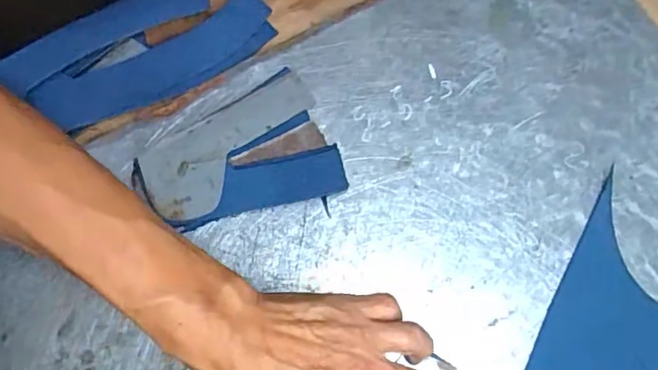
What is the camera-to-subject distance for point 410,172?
1.379 feet

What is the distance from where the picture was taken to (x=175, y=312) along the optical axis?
0.294m

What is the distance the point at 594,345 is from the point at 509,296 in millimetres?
64

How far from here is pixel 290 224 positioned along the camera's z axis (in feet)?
1.346

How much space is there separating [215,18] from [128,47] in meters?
0.071

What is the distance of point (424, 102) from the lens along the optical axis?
0.433 metres

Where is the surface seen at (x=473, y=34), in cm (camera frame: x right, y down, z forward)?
(11.6, -12.0, 44.8)

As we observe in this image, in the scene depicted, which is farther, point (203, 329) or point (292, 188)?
point (292, 188)

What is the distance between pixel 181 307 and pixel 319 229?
5.48 inches

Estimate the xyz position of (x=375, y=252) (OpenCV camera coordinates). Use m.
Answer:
(0.034, 0.049, 0.407)

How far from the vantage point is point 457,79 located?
438 millimetres

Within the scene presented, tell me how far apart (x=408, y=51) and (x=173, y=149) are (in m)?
0.198

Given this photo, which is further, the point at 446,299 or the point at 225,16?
the point at 225,16

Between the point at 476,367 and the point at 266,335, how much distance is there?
6.20 inches

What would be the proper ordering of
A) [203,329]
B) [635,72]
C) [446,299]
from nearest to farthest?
[203,329], [446,299], [635,72]

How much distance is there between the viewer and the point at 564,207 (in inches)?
16.15

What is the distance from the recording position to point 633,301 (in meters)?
0.391

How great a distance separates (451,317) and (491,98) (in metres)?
0.170

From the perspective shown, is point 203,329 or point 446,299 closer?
point 203,329

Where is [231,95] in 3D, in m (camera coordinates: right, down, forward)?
(-0.075, -0.069, 0.431)

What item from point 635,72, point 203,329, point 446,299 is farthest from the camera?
point 635,72

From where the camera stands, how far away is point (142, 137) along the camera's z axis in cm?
42.3

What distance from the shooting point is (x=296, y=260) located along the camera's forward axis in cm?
40.7
